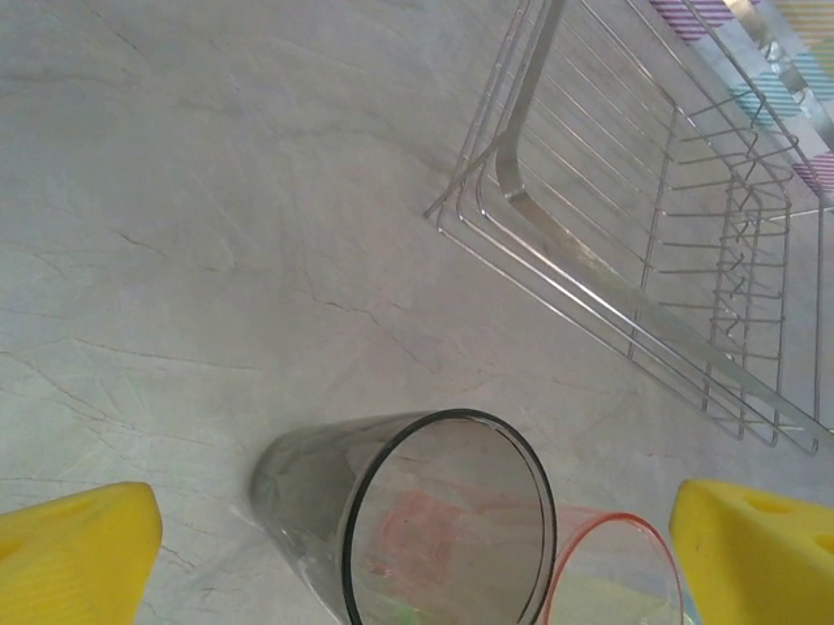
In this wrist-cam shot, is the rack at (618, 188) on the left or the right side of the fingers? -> right
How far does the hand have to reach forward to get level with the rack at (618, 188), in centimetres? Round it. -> 40
